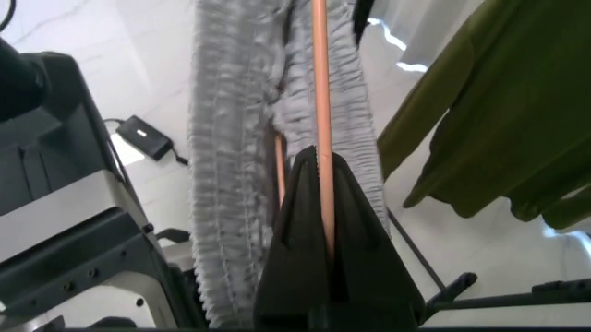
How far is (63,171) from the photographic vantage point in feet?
1.086

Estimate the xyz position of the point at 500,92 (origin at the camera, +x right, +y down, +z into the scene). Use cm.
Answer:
(32.2, -11.5, 46.2)

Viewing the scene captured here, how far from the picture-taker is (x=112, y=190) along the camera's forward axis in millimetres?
324

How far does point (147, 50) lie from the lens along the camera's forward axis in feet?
4.571

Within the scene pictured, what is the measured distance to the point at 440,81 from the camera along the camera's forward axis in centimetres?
48.7

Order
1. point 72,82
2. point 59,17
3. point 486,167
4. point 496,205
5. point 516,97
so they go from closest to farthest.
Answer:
point 72,82, point 516,97, point 486,167, point 496,205, point 59,17

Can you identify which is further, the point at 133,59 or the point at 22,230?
the point at 133,59

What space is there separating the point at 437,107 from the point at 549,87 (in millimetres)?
157

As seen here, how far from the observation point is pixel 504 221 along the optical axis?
117.1cm

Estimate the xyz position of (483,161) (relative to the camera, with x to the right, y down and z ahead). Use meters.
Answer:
(0.371, -0.008, 0.580)

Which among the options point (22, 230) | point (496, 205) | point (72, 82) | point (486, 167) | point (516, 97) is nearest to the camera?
point (22, 230)

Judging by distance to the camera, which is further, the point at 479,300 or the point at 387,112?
the point at 387,112

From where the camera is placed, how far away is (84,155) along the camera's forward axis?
1.117ft

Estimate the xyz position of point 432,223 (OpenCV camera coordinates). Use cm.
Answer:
(53.3, 22.3, 114.3)

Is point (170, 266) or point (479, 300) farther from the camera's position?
point (479, 300)

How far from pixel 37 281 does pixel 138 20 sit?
5.051ft

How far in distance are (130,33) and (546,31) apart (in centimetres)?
160.9

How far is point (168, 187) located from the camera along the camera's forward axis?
1105 millimetres

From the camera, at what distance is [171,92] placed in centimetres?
129.8

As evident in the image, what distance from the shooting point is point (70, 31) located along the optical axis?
1.401m

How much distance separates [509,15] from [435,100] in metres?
0.166

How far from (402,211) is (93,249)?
1062mm

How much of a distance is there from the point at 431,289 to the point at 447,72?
2.751 ft
